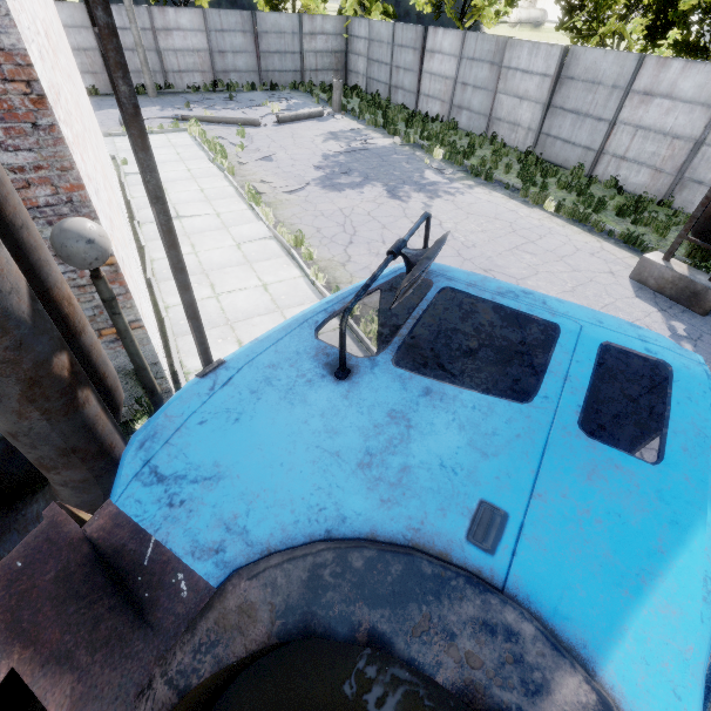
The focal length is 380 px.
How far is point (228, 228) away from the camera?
32.7 feet

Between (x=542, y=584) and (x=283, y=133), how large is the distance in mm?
19682

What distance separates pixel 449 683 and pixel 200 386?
1.57 metres

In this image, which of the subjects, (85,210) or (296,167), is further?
(296,167)

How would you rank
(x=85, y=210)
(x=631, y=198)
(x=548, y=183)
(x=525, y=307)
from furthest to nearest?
(x=548, y=183) > (x=631, y=198) > (x=85, y=210) > (x=525, y=307)

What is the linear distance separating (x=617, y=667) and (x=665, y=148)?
1648 cm

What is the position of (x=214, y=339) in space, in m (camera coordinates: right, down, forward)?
(-2.55, -0.28, 6.76)

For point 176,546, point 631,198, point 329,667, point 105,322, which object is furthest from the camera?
point 631,198

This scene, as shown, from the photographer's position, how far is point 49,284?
278 centimetres

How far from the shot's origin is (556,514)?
1.46 meters

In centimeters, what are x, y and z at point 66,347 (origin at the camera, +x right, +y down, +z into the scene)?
(-189, -5, 245)

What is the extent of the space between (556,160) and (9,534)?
19276 mm

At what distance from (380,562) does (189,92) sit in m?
29.1

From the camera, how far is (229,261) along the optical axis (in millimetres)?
8783

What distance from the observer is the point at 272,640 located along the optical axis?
120cm

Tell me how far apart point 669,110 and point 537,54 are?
5.65 m

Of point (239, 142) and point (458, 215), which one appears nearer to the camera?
point (458, 215)

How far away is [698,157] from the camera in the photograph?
1174 cm

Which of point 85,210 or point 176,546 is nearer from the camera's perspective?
point 176,546

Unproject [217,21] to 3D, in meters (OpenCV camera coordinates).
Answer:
(-8.04, -19.43, 22.14)

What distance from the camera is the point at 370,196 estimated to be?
12162 millimetres

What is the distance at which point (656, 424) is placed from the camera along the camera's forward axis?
7.41ft

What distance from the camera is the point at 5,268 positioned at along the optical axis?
1964 mm
